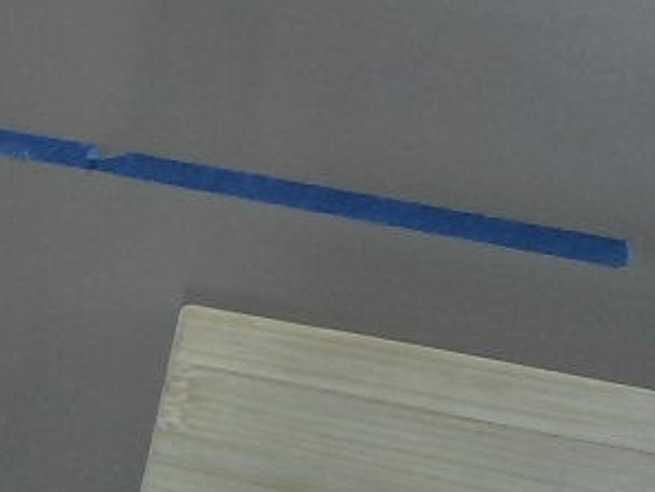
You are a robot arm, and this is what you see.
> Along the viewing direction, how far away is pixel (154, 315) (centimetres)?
37.5 cm
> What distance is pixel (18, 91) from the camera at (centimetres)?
39.2 cm
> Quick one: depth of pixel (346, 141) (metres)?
0.370 m
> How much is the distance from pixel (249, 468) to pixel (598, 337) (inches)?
5.0 in
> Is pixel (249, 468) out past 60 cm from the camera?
No
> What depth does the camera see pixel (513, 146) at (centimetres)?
36.0 cm
